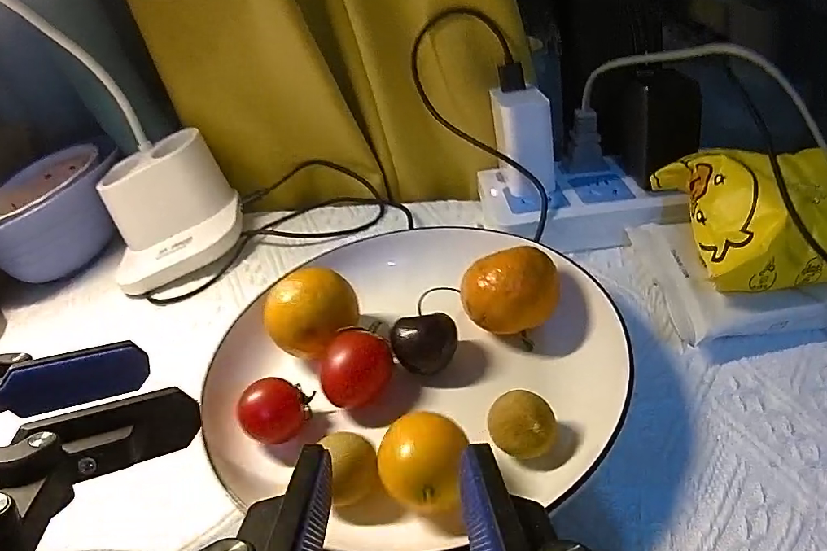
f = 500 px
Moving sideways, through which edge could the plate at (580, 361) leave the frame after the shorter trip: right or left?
right
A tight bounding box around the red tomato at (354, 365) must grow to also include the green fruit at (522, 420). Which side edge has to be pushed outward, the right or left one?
right
